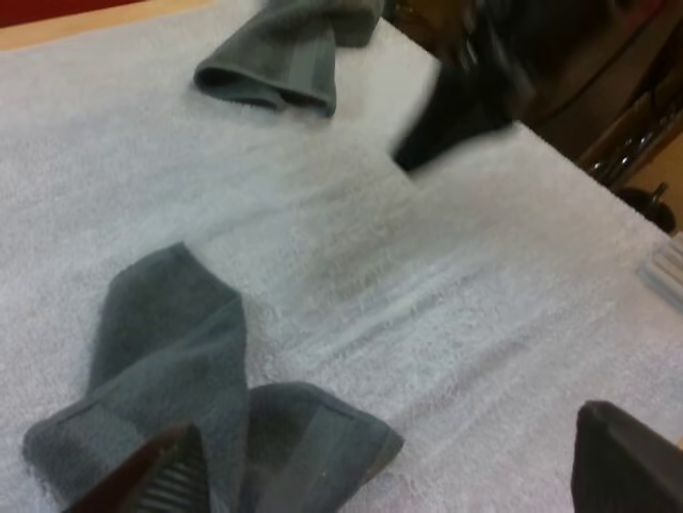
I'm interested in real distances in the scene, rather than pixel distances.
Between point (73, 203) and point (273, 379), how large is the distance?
189 millimetres

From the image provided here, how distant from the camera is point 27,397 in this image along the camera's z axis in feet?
1.147

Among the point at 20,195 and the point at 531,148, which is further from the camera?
the point at 531,148

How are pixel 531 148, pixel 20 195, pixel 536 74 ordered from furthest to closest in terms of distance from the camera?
pixel 531 148 > pixel 20 195 > pixel 536 74

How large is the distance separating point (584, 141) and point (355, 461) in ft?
4.076

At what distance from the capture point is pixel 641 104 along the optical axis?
1325 mm

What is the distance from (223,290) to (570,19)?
0.257 metres

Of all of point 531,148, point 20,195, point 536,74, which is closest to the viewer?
point 536,74

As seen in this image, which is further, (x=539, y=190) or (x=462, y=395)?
(x=539, y=190)

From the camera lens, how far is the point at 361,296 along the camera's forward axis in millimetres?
460

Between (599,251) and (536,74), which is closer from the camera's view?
(536,74)

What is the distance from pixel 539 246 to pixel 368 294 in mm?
171

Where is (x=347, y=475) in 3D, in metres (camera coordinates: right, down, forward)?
(-0.004, 0.112, 0.354)

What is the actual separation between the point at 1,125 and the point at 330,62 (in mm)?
297

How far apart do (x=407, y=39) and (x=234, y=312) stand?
0.468 m

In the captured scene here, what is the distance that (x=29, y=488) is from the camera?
1.055 ft

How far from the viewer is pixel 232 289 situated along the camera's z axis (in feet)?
1.403

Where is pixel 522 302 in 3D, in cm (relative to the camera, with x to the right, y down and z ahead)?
(12.6, 2.6, 49.1)

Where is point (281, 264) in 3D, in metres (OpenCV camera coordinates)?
(-0.053, -0.002, 0.464)

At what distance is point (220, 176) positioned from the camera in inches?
19.97

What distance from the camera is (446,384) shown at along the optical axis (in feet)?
1.384

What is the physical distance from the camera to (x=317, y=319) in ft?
1.436

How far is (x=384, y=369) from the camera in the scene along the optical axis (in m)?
0.420
